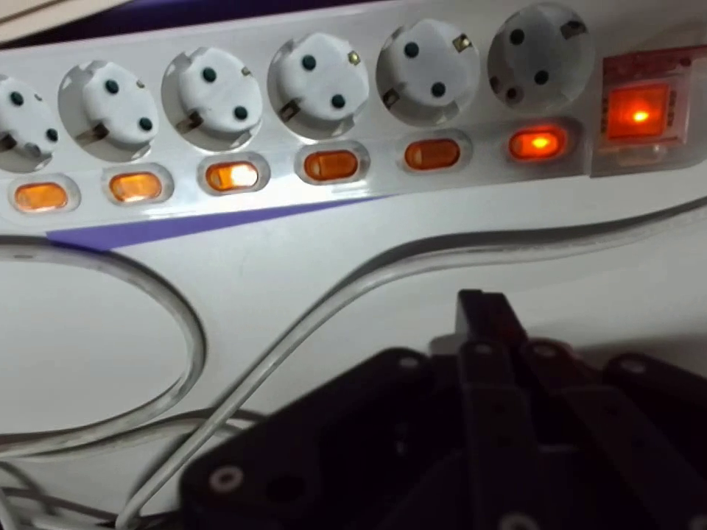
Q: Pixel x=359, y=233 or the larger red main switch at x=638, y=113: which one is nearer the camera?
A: the larger red main switch at x=638, y=113
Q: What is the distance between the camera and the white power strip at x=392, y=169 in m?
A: 0.218 meters
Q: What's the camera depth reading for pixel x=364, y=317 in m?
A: 0.287 meters
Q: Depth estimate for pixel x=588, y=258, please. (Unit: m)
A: 0.264 meters
